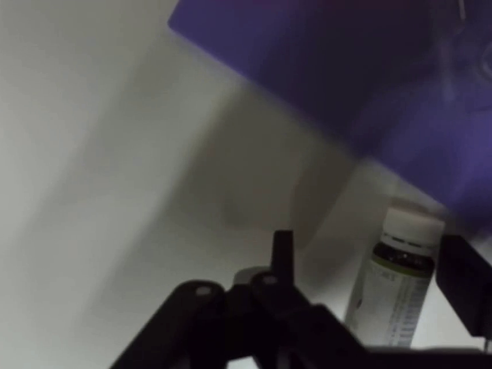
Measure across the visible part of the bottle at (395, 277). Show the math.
True size: about 2.7 cm
Edges: (361, 267), (428, 288)
Size in pixels = sqrt((428 - 361)^2 + (288 - 267)^2) = 70 px
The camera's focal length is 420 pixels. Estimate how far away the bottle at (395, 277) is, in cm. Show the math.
Distance from the camera = focal length * true size / size in pixels = 420 * 2.7 / 70 = 16.2 cm
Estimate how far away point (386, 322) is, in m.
0.166
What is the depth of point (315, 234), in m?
0.176
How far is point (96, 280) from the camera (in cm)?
17.7
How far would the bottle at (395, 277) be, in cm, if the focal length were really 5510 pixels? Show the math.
Distance from the camera = focal length * true size / size in pixels = 5510 * 2.7 / 70 = 212.5 cm
